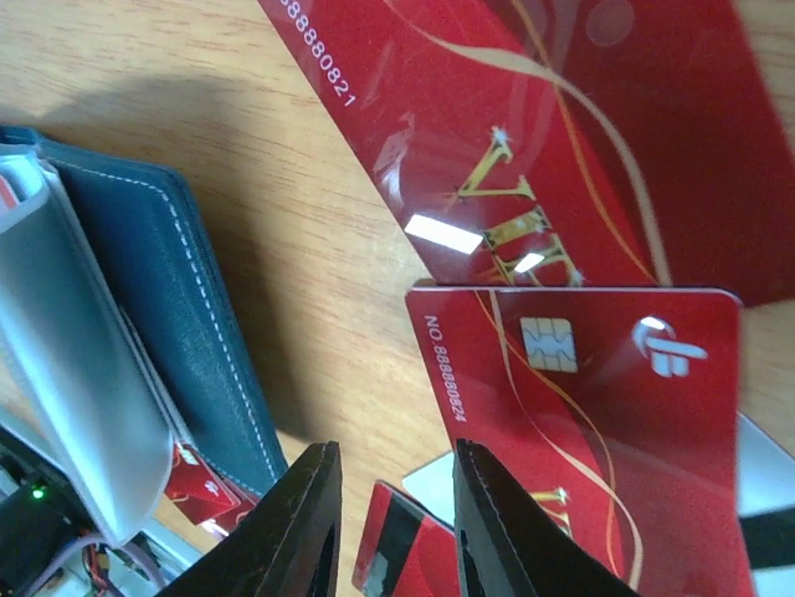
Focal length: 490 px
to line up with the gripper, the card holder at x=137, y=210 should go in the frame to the right.
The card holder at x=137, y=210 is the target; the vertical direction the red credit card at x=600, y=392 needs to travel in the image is up.
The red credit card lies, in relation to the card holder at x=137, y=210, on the right side of it in the image.
